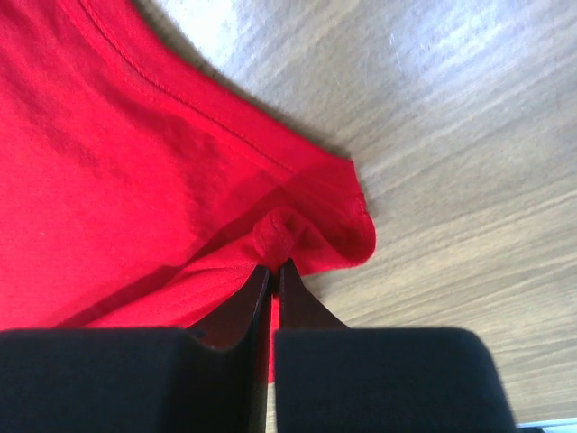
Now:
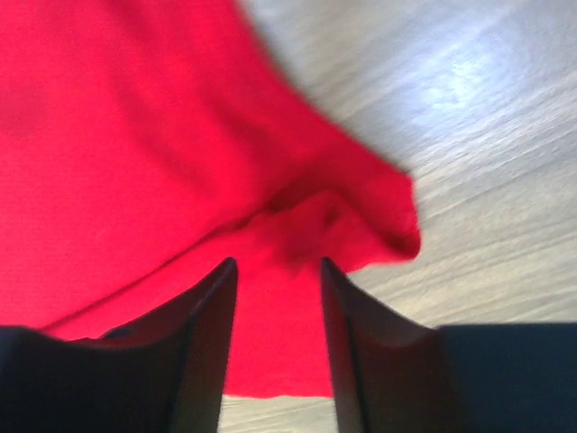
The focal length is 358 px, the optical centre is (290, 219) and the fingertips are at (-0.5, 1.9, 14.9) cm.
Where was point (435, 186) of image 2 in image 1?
[384, 156]
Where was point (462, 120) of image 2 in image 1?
[402, 73]
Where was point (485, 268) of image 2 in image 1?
[455, 244]
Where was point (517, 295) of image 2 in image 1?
[494, 270]
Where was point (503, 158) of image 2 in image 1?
[459, 117]
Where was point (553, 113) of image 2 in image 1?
[514, 56]
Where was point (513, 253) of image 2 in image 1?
[485, 225]
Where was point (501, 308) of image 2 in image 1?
[478, 284]
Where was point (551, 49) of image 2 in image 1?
out of view
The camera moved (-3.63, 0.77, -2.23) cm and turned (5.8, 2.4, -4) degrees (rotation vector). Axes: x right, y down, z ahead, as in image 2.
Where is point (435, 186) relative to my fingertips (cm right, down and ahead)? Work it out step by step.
Same point in image 1: (384, 156)
Lens distortion: small
Without the rotation = (384, 156) rotated by (-5.8, -2.4, 4) degrees = (370, 199)
Shift in x = 370 - 435 = -65 px
Pixels from centre = 370 - 290 = 80 px
Depth = (focal length * move right - pixels from centre * move ahead) / shift = (358 * (-3.63) - 80 * (-2.23)) / (-65) = (-1299.54 - (-178.4)) / (-65) = -1121.14 / (-65) = 17.2 cm
Right of the camera = (x - centre x) * depth / focal length = (435 - 290) * 17.2 / 358 = 7.0 cm
Down from the camera = (y - centre y) * depth / focal length = (186 - 219) * 17.2 / 358 = -1.6 cm
From the fingertips = (right, down, depth) - fingertips = (7.0, -1.6, 17.2) - (-0.5, 1.9, 14.9) = (7.5, -3.5, 2.3) cm
If I closed now, would that point be between the fingertips? no
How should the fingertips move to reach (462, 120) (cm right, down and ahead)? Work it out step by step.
Same point in image 1: (402, 73)
Lens distortion: small
Without the rotation = (402, 73) rotated by (-5.8, -2.4, 4) degrees = (390, 122)
Shift in x = 390 - 462 = -72 px
Pixels from centre = 390 - 290 = 100 px
Depth = (focal length * move right - pixels from centre * move ahead) / shift = (358 * (-3.63) - 100 * (-2.23)) / (-72) = (-1299.54 - (-223)) / (-72) = -1076.54 / (-72) = 15.0 cm
Right of the camera = (x - centre x) * depth / focal length = (462 - 290) * 15.0 / 358 = 7.2 cm
Down from the camera = (y - centre y) * depth / focal length = (120 - 219) * 15.0 / 358 = -4.1 cm
From the fingertips = (right, down, depth) - fingertips = (7.2, -4.1, 15.0) - (-0.5, 1.9, 14.9) = (7.7, -6.0, 0.1) cm
If I closed now, would that point be between the fingertips? no
